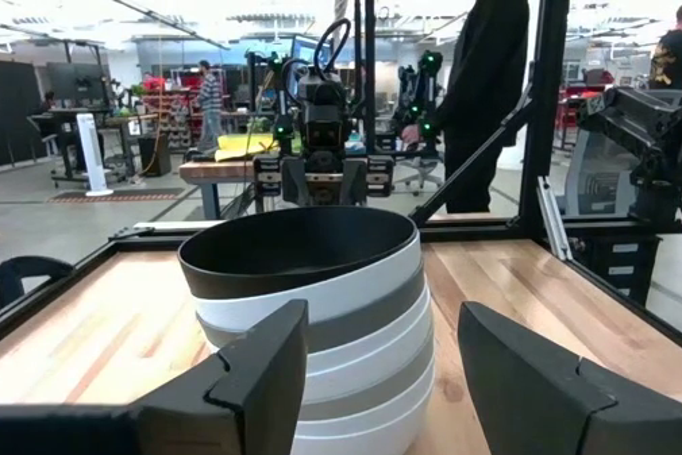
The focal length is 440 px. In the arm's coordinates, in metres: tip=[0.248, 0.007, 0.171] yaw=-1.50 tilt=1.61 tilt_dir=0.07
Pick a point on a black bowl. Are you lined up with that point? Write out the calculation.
Black bowl: at (299, 253)
Spot straight below the gripper: below the picture
Error right in the picture ≈ -0.058 m
Error up in the picture ≈ 0.247 m
Picture right, in the arm's axes = (cos(yaw), sin(yaw)) = (cos(-1.50), sin(-1.50)) = (0.071, -0.997)
Picture up, in the arm's axes = (-sin(yaw), cos(yaw)) = (0.997, 0.071)
Move = error right · picture right + error up · picture up = -0.058 · (0.071, -0.997) + 0.247 · (0.997, 0.071) = (0.242, 0.075) m
Target = tip + move = (0.248, 0.007) + (0.242, 0.075) = (0.490, 0.082) m
Length of the move = √(0.242² + 0.075²) = 0.253 m
Lined up (within 0.02 m)? 0.253 ≥ 0.02, so no
